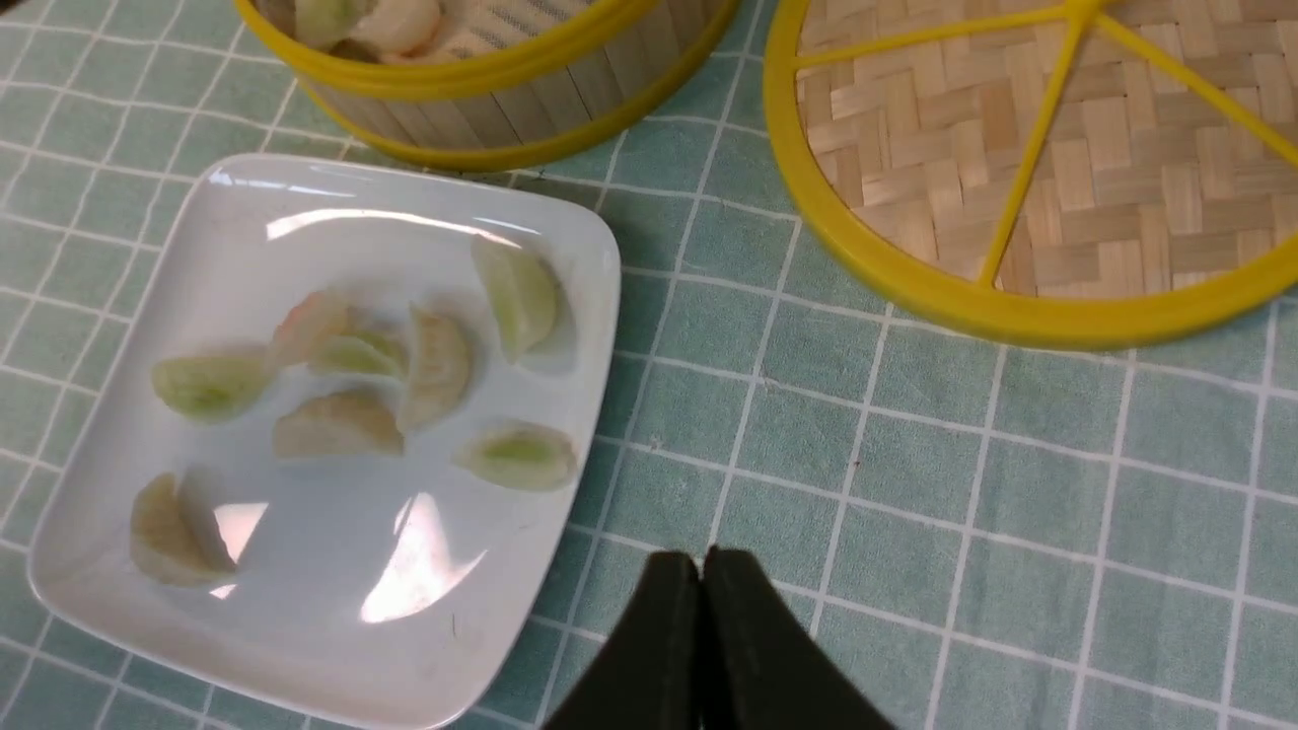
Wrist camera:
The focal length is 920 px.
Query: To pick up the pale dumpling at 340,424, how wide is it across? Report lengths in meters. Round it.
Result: 0.03 m
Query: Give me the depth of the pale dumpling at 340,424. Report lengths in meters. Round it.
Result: 0.40 m
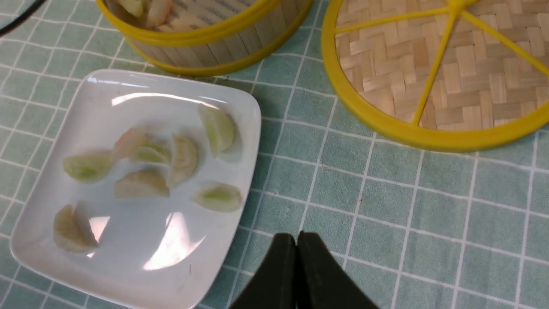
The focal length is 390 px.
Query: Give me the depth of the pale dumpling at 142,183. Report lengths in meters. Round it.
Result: 0.40 m
